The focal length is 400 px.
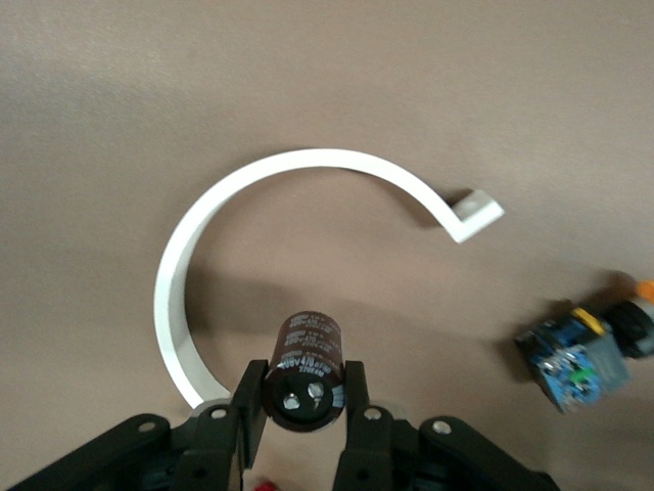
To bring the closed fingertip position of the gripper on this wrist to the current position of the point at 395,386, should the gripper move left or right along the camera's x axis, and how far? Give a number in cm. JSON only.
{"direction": "right", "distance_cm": 4.8}

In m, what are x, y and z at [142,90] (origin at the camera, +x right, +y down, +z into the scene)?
(-0.088, -0.074, 0.184)

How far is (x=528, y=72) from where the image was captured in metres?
0.187

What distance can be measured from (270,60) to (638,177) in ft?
0.634

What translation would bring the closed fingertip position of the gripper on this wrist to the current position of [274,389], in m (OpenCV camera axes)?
(-0.009, -0.013, -0.025)

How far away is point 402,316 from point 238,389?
0.348 feet

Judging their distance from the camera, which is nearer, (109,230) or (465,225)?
(465,225)

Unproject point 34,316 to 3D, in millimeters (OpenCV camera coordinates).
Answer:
(-158, 36, 209)

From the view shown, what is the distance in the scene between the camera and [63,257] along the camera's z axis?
0.202 m

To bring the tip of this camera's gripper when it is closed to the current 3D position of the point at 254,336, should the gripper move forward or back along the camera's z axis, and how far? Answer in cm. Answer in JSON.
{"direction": "forward", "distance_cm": 5.1}

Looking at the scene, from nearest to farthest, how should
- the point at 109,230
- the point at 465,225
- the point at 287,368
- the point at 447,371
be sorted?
the point at 287,368 < the point at 465,225 < the point at 109,230 < the point at 447,371

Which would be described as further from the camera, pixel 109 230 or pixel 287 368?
pixel 109 230

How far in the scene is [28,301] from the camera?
0.680 feet

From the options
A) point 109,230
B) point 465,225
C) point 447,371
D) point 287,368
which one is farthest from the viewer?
point 447,371

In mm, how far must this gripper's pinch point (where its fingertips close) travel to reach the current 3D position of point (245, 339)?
64

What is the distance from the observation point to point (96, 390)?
221 mm

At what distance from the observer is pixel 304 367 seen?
138mm

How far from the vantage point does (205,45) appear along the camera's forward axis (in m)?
0.180

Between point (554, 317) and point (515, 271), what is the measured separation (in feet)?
0.122

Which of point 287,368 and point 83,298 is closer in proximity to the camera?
point 287,368

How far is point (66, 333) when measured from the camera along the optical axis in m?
0.212

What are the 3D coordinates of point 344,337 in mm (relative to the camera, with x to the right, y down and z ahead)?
(8, 48, 218)

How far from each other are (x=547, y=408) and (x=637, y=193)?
0.430ft

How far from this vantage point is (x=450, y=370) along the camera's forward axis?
0.741 ft

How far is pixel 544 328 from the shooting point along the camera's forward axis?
0.215 m

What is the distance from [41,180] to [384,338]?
0.631 ft

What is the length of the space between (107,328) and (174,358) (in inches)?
1.99
